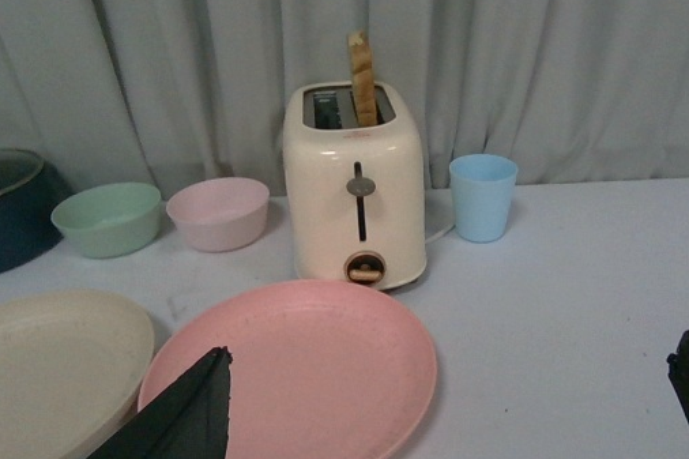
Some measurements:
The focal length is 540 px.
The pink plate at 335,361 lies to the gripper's left.
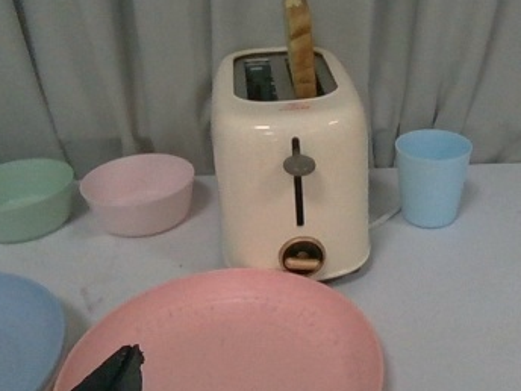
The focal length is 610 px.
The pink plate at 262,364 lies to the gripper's left.
